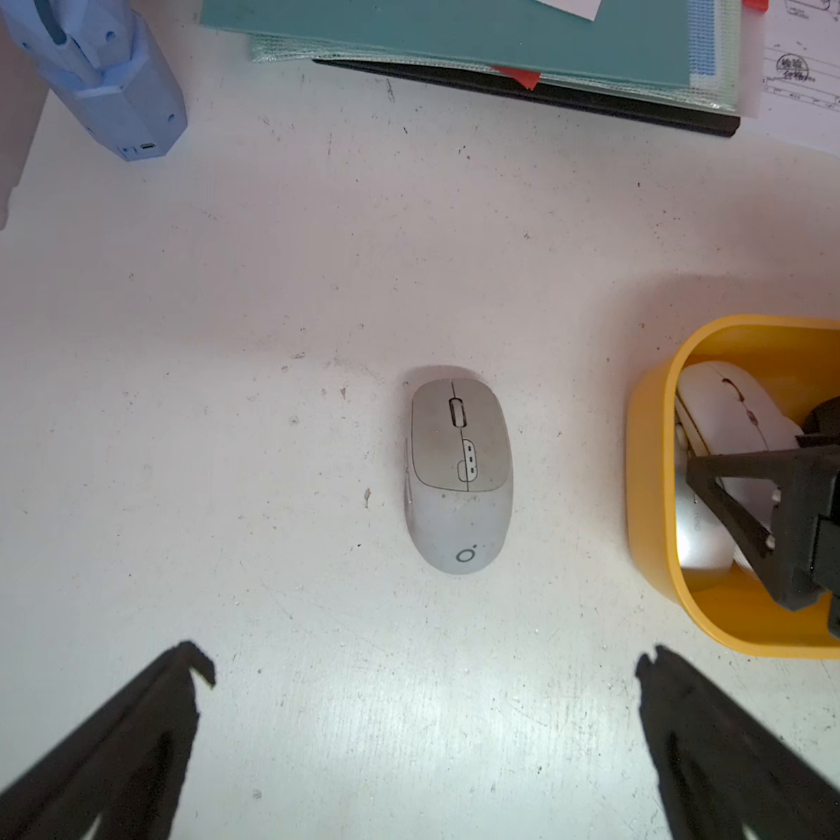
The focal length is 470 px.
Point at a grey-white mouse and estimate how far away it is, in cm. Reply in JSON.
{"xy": [460, 467], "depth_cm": 26.1}
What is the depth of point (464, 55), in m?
0.293
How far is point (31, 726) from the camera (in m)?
0.262
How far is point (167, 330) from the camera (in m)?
0.293
